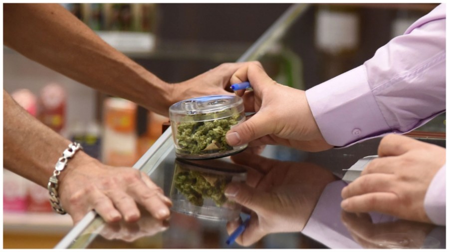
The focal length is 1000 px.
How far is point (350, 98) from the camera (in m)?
1.328
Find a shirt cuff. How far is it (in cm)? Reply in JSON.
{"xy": [346, 109], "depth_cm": 133.3}
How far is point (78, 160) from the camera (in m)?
1.211
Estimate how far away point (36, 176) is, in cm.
126.2
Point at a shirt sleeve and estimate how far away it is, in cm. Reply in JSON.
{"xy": [386, 88], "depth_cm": 130.6}
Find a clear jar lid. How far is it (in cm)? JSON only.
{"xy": [206, 107], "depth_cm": 130.8}
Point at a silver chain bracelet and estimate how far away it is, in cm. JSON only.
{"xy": [57, 173], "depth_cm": 120.8}
